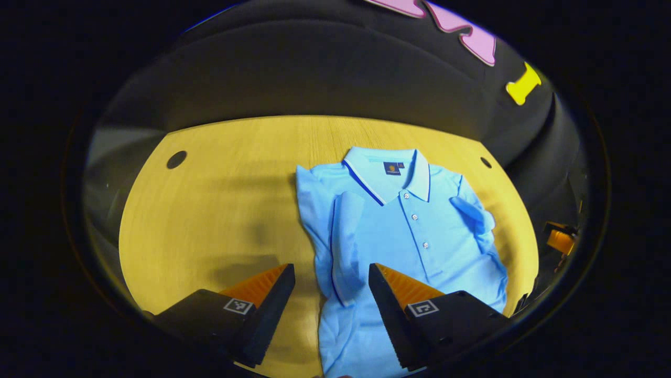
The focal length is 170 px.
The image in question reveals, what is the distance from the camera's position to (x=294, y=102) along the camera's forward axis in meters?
0.278

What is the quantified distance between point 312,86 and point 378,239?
0.978 ft

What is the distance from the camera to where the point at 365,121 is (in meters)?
0.359

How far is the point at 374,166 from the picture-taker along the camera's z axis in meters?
0.265

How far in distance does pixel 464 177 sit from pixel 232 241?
0.443m

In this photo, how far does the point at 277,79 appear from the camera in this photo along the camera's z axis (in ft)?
0.689

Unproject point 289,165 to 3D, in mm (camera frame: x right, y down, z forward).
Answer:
(-71, -47, 252)

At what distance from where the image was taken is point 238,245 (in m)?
0.168

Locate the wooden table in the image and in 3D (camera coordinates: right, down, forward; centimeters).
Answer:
(219,210), at (-15.9, 2.9, 19.1)

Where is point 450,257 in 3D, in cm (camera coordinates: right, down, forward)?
(16.7, 10.7, 18.4)

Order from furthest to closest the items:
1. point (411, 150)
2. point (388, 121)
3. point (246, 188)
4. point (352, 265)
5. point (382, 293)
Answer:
point (388, 121)
point (411, 150)
point (246, 188)
point (352, 265)
point (382, 293)

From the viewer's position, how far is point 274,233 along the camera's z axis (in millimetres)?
185

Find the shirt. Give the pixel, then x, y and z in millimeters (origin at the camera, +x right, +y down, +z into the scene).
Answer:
(414, 236), at (107, 67, 201)

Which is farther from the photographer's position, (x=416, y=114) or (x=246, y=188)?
(x=416, y=114)

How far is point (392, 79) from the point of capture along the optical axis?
8.86 inches

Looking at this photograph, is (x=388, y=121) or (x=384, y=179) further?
(x=388, y=121)

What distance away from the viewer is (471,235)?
8.23 inches

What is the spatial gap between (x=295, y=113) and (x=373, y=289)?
0.370 metres

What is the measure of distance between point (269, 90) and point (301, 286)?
34.3cm
